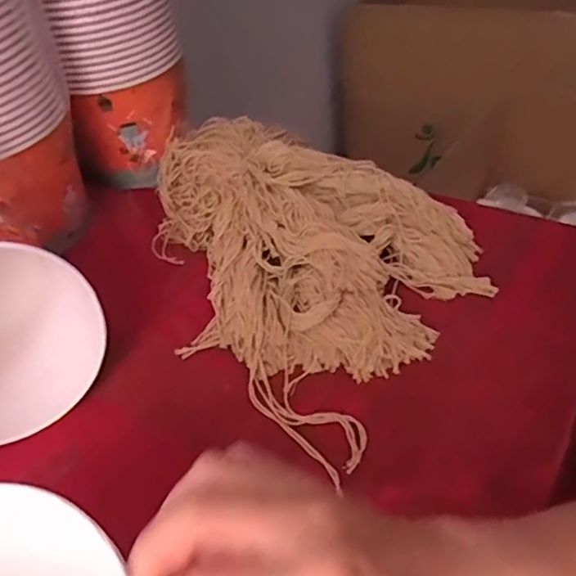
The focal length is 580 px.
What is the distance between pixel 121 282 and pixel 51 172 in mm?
131

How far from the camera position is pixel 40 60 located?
535mm

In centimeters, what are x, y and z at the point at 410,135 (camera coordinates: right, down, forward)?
(35.3, -44.0, 167.2)

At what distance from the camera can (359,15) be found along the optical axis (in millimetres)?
1552

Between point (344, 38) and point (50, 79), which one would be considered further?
point (344, 38)

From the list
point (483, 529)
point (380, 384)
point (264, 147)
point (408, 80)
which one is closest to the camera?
point (483, 529)

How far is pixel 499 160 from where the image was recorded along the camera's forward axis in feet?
4.941

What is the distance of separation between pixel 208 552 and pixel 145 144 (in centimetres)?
55.4

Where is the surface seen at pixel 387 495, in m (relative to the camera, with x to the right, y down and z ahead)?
(0.069, 0.145, 0.405)

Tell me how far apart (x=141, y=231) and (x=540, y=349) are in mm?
426

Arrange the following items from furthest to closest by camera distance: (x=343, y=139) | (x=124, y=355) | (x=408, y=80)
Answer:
(x=343, y=139) > (x=408, y=80) > (x=124, y=355)

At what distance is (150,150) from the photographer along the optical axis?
685 millimetres

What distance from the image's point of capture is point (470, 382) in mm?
451

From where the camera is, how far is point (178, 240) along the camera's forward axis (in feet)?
2.004

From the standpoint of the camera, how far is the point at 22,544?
0.340 m

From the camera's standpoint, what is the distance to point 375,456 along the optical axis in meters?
0.420

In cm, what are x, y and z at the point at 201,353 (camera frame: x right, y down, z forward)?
(-7.5, 5.6, 50.3)

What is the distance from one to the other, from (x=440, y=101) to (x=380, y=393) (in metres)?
1.240

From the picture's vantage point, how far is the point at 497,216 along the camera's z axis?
0.595 metres

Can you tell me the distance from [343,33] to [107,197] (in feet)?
3.873

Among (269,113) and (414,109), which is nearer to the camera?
(414,109)

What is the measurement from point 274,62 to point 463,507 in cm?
189.4

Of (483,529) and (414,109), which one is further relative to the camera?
(414,109)
